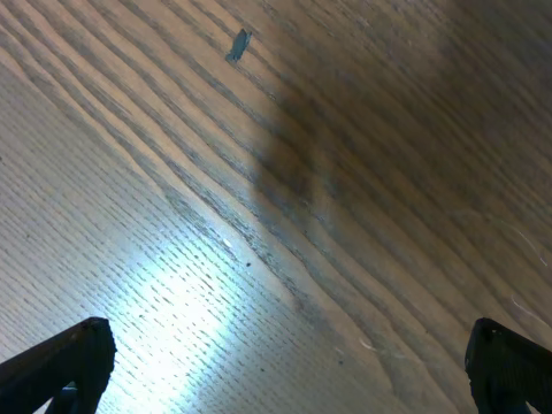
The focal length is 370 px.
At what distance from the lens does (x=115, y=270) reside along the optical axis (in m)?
0.18

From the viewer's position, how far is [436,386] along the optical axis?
0.18 metres

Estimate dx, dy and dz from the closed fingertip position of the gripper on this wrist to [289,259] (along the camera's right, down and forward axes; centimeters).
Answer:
(0.5, -1.0, 7.9)

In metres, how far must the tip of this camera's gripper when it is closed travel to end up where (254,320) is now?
0.09

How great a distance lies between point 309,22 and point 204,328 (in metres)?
0.15

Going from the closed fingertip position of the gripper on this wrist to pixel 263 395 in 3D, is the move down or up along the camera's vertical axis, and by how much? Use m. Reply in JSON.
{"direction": "down", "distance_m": 0.059}

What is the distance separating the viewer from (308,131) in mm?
166

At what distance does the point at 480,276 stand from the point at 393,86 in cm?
9.4

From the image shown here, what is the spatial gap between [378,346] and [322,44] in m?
0.14

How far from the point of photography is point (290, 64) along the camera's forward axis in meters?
0.16

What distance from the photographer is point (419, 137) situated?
0.533ft

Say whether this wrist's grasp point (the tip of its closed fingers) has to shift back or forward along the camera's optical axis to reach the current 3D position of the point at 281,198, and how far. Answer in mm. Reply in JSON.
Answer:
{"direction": "forward", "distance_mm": 76}

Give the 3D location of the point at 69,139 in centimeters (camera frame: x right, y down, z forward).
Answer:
(-9.7, -3.2, 17.6)

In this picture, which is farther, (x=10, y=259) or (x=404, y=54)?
(x=10, y=259)

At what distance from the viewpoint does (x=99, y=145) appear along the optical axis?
0.574ft

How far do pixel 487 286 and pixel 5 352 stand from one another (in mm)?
240

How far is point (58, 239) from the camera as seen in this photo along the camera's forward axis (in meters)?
0.18

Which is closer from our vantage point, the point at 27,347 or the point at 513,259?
the point at 513,259

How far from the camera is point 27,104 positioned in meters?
0.17

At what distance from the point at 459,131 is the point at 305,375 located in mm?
134

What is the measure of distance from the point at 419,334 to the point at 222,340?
0.09 m

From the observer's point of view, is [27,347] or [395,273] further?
[27,347]

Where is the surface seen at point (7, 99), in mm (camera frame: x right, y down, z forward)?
(-126, -50, 176)

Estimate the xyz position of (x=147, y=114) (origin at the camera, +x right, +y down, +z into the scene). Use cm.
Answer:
(-5.9, -4.2, 17.1)

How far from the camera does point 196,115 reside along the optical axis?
170 millimetres
